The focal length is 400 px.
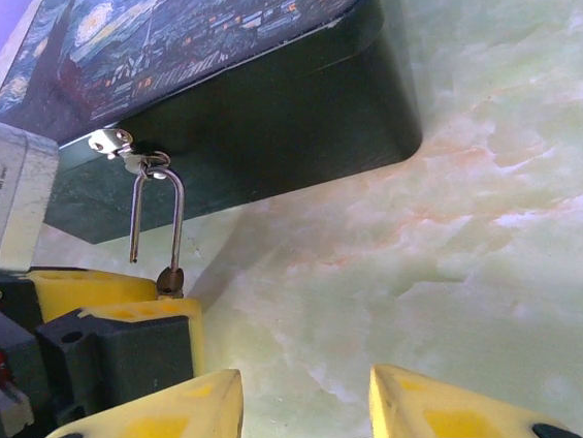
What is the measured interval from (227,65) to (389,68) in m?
0.061

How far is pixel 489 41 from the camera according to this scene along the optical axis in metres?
0.199

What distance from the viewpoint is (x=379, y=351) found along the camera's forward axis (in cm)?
16.0

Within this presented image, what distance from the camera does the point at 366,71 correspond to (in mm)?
146

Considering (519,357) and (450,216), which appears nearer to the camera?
(519,357)

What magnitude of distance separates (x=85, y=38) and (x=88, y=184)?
0.272ft

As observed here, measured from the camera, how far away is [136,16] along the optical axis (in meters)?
0.203

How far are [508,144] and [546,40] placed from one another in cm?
5.7

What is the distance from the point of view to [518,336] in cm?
13.9

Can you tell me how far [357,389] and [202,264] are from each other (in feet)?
0.368

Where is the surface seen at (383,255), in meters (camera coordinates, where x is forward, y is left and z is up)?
(0.178, -0.041, -0.016)

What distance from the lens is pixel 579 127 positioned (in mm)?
160

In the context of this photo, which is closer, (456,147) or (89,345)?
(89,345)

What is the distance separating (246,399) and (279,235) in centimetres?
8.1

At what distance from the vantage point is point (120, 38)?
202 mm

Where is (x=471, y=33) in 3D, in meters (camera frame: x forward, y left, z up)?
(0.207, -0.093, 0.096)

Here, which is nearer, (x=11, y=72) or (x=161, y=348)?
(x=161, y=348)

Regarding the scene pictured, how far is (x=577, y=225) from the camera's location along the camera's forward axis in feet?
0.477

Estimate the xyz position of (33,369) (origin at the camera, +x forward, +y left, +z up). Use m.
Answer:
(0.117, 0.076, -0.044)

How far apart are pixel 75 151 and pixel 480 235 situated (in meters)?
0.182

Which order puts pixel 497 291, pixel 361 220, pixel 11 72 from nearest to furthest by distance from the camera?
pixel 497 291 → pixel 361 220 → pixel 11 72

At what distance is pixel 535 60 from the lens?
18.3 centimetres

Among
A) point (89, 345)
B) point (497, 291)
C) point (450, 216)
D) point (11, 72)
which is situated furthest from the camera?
point (11, 72)
